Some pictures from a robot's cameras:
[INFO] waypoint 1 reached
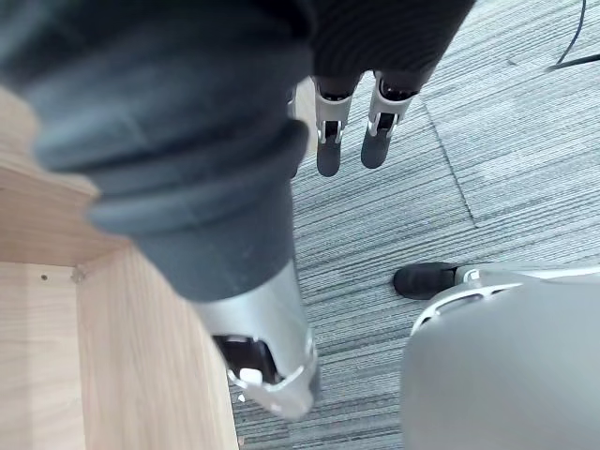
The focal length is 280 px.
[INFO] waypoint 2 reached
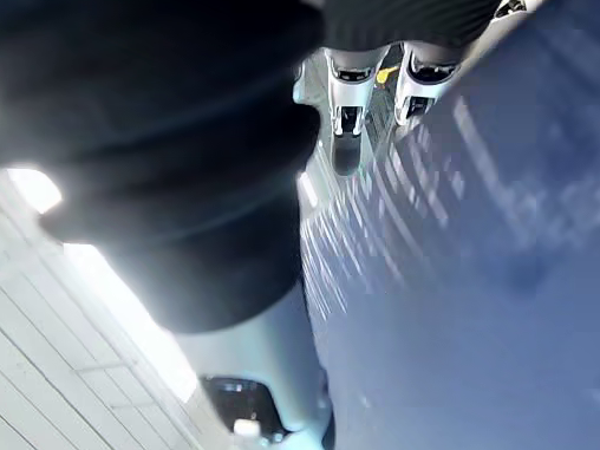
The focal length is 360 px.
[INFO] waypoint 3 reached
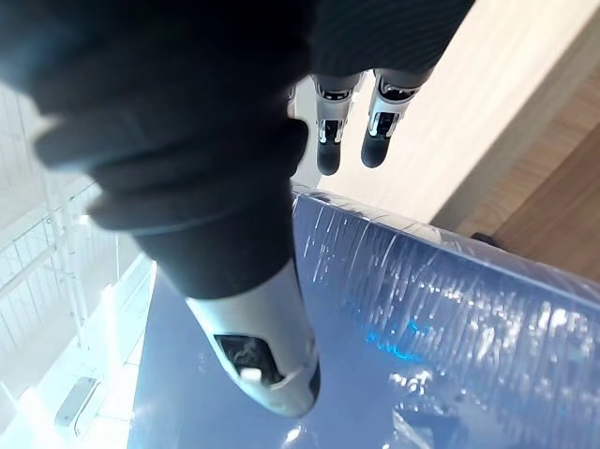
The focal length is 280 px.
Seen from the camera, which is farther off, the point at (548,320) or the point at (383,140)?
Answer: The point at (383,140), by depth.
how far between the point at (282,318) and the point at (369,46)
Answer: My estimate is 88 millimetres.
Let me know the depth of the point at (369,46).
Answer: Estimated at 91 millimetres.
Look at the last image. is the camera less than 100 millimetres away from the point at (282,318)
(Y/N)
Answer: Y.
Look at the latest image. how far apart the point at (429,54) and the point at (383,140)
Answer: About 89 millimetres apart.
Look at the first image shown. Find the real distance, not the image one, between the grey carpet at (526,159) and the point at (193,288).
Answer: It comes to 673 millimetres.
